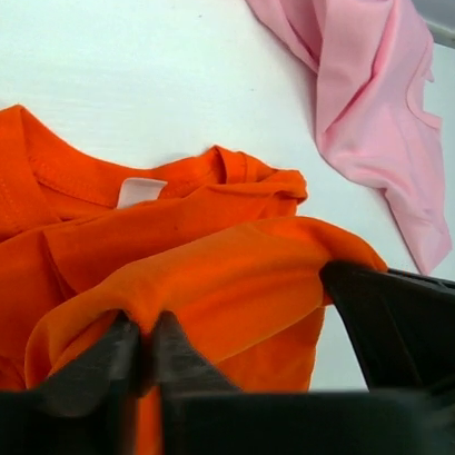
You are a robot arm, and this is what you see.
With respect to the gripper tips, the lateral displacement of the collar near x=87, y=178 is 4 centimeters to the left.
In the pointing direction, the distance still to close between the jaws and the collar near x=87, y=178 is 12 centimeters.
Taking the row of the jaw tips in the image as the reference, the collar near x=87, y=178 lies above it.
